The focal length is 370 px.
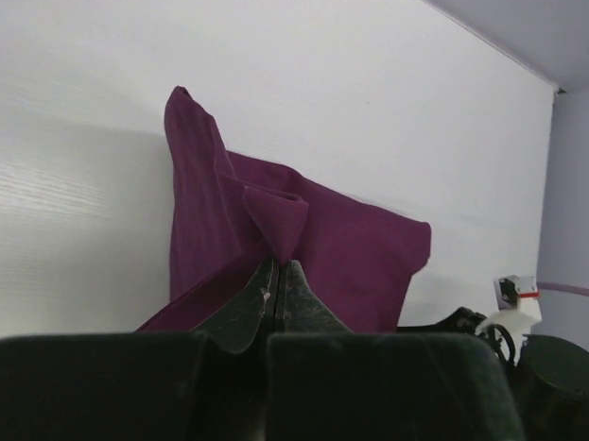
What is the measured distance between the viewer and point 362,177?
1.664 ft

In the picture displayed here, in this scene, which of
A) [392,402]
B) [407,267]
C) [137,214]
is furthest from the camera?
[407,267]

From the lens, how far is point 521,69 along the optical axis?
0.687 metres

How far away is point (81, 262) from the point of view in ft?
1.142

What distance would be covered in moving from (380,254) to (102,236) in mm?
333

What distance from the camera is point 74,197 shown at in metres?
0.346

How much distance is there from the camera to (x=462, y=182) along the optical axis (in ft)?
1.988

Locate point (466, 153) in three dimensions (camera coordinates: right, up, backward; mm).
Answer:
(286, 111, -611)

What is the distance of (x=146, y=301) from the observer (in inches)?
14.71

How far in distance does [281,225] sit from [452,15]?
617 mm

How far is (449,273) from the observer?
0.590 metres

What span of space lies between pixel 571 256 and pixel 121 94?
31.36 inches

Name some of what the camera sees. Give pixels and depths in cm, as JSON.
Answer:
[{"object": "purple drape", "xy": [360, 249], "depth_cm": 47.8}]

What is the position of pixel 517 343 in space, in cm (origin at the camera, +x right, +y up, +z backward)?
(19.3, -10.6, -31.4)

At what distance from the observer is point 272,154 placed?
1.456 feet

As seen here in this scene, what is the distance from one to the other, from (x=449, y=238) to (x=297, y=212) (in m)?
0.514

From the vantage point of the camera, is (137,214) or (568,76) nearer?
(137,214)

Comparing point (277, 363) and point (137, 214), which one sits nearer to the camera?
point (277, 363)
